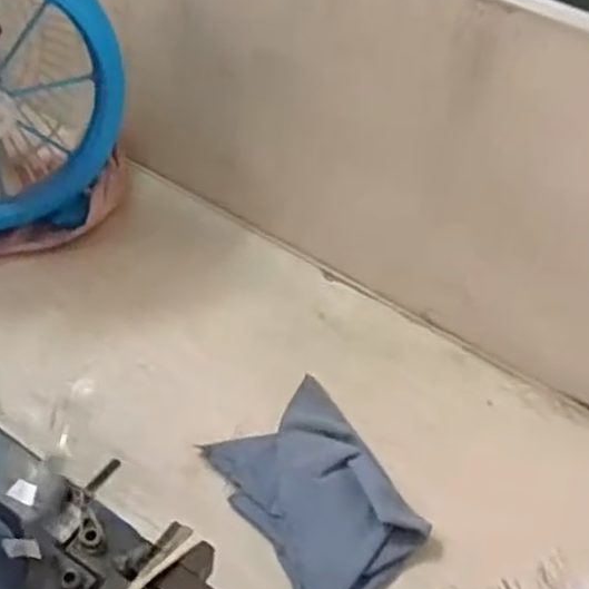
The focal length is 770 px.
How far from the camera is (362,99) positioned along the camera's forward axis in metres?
0.607

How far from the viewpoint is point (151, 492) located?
53.3 centimetres

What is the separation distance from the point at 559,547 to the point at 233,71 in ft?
1.433

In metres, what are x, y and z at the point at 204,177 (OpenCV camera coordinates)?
(-0.084, -0.105, 0.715)

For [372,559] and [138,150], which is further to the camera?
[138,150]

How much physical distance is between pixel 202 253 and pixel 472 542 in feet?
1.131

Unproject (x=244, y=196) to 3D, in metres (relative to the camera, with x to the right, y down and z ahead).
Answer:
(-0.047, -0.086, 0.705)

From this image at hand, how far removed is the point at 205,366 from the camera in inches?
24.48

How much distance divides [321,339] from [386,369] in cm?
6.0

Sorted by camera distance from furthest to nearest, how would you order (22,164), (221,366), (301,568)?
(22,164) > (221,366) > (301,568)

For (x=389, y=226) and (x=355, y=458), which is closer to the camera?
(x=355, y=458)

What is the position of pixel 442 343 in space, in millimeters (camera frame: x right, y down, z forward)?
(120, 42, 647)

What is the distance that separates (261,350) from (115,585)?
327mm

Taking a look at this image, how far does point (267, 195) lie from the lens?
2.283ft

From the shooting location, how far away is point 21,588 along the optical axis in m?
0.418

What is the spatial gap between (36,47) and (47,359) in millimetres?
293

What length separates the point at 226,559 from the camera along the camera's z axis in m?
0.507

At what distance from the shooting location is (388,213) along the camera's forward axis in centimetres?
65.8

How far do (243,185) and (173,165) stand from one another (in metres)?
0.073

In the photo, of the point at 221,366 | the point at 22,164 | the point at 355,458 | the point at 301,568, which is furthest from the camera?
the point at 22,164

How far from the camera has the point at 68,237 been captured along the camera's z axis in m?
0.683

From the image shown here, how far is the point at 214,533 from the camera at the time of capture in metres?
0.520

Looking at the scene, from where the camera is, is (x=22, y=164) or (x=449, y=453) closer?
(x=449, y=453)
